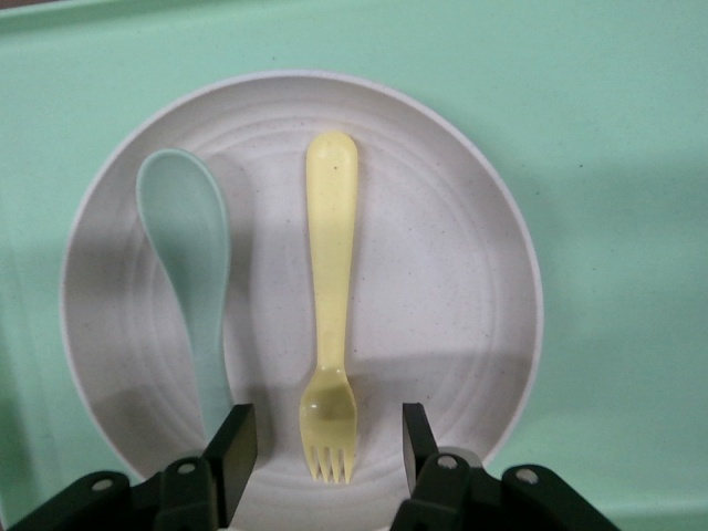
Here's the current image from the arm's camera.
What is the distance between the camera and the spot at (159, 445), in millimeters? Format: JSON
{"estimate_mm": 190}

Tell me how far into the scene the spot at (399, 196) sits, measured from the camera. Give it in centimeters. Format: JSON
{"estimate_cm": 18.5}

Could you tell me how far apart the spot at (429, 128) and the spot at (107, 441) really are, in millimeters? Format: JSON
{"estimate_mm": 186}

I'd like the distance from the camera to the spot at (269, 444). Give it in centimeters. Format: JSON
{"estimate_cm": 20.1}

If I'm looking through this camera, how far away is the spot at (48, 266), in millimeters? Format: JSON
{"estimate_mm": 201}

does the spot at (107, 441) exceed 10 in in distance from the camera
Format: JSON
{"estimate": false}

